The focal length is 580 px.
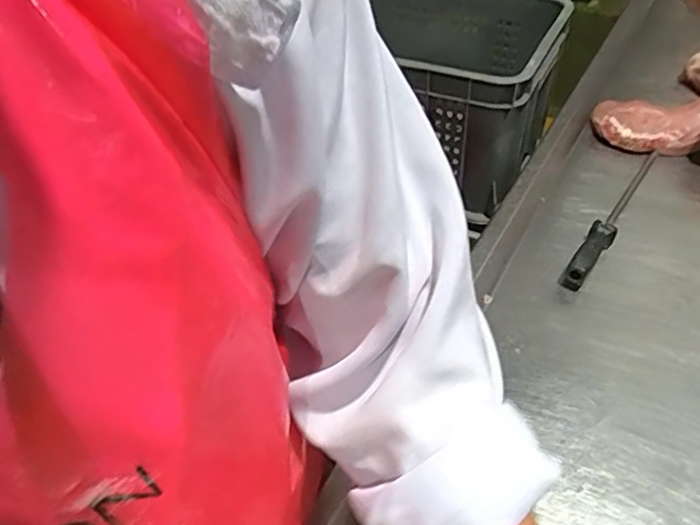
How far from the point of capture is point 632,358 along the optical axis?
0.671m

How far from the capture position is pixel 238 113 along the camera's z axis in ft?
0.786

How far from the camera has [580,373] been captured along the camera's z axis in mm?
659

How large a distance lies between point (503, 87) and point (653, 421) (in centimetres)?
49.4

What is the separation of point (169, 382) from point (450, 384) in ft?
0.529

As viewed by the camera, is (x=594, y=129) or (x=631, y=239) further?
(x=594, y=129)

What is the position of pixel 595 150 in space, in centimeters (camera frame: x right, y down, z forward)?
(43.2, -19.3, 103.0)

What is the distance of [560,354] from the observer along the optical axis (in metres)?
0.680

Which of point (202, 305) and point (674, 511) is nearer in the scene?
point (202, 305)

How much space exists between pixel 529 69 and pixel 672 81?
535mm

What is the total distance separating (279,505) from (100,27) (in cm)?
26.6

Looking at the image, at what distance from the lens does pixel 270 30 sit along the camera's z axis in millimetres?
214

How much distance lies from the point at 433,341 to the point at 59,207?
0.206 m

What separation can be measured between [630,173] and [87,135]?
0.960 metres

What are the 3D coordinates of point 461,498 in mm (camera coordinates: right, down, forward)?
(63, 133, 309)

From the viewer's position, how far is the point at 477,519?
1.003ft

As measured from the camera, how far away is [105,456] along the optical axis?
0.716 ft

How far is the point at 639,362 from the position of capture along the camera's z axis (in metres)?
0.668

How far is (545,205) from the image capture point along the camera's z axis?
0.894 meters

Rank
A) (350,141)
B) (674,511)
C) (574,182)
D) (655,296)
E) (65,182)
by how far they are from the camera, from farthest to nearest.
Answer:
(574,182)
(655,296)
(674,511)
(350,141)
(65,182)

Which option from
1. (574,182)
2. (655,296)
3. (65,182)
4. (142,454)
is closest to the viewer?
(65,182)

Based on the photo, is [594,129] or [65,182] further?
[594,129]

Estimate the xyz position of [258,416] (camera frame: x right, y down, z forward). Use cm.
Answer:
(-4.5, 7.7, 28.2)
